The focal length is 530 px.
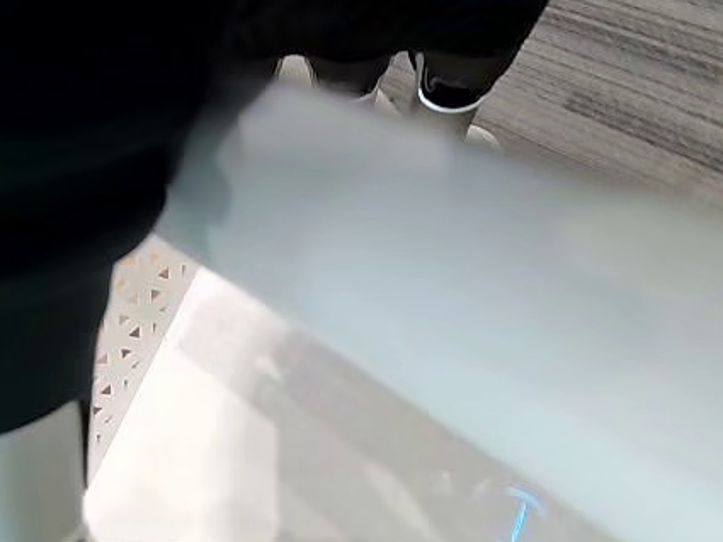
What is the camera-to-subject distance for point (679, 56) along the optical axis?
0.61 metres

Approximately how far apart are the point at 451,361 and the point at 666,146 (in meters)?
0.61

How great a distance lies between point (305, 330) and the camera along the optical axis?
0.09 metres

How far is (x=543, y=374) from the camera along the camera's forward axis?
2.73 inches

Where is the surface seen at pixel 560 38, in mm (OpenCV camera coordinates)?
(220, -260, 666)

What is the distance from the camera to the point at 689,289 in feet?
0.22

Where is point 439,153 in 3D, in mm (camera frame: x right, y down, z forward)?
(10, -16, 76)

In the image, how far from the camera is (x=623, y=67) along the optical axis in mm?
631

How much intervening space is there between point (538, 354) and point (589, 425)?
0.01 metres

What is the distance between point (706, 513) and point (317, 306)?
0.06 m

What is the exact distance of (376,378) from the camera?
78 millimetres

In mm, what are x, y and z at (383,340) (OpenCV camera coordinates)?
(3, 10, 76)

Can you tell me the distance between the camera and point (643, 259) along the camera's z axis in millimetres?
69

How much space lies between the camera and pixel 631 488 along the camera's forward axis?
0.07m

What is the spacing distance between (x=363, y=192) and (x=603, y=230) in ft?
0.10

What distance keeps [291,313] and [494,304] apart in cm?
3.4

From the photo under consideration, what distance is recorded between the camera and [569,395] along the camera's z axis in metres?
0.07
